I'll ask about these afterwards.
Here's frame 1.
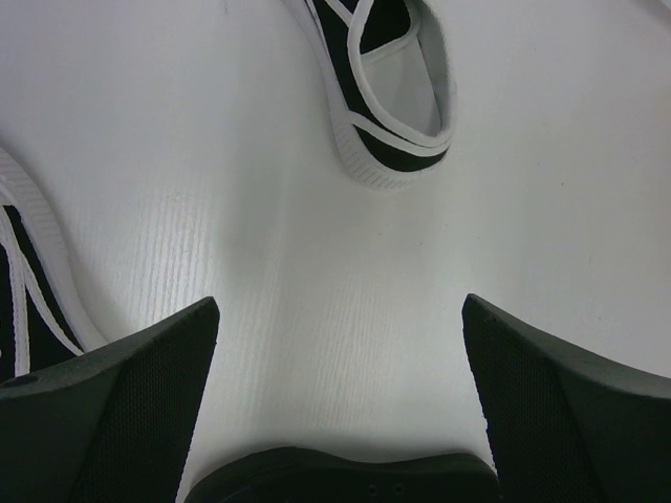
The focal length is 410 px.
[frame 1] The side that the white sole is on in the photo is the left.
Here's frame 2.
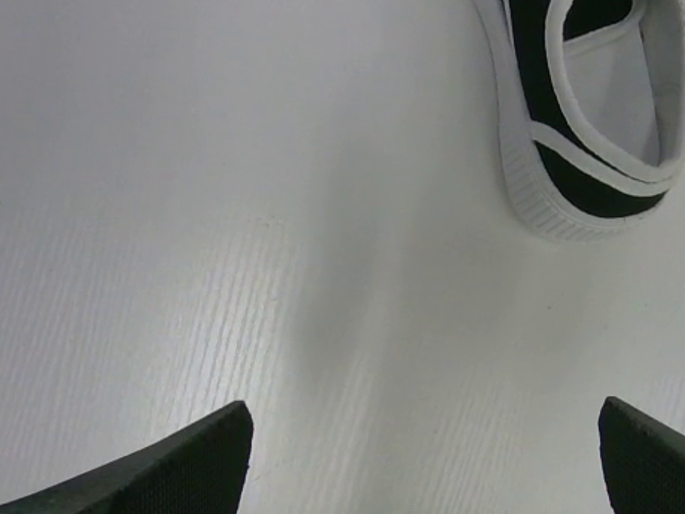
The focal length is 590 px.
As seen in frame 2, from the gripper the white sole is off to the right.
